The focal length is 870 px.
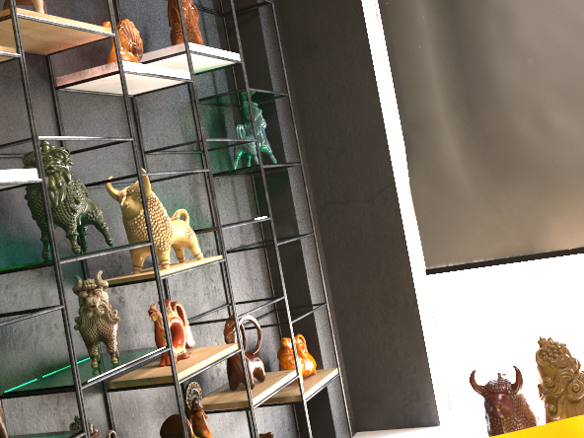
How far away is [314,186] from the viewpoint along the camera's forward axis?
4.48 meters

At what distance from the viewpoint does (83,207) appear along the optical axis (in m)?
2.54

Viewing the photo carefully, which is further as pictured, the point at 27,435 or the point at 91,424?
the point at 91,424

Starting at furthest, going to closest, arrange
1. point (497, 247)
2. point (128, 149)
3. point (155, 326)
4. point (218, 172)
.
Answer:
point (497, 247) > point (218, 172) > point (128, 149) > point (155, 326)

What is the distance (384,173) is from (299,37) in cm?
82

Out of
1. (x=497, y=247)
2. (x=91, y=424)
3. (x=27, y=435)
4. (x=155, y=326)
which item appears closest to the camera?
(x=27, y=435)

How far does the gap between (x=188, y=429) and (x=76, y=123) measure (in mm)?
1094

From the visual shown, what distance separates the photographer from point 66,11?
2997 mm

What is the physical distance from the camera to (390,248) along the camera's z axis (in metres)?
4.37

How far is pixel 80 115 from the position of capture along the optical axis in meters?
2.98

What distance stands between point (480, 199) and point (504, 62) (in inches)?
25.9

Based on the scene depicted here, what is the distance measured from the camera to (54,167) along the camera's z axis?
8.00 ft

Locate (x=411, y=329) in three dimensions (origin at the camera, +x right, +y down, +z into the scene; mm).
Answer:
(593, 548, 4364)

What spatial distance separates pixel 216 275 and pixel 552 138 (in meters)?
1.67

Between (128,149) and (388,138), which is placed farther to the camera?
(388,138)

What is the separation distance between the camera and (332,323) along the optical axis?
175 inches

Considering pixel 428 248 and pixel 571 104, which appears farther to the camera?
pixel 428 248

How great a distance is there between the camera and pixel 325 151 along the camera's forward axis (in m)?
4.45

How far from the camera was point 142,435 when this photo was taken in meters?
3.04

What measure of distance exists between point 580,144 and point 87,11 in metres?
2.28

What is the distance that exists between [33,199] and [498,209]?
7.94 ft

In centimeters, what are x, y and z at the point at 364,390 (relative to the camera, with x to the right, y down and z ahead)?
(37, 87, 448)

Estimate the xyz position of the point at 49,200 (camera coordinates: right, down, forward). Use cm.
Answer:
(-68, -5, 244)
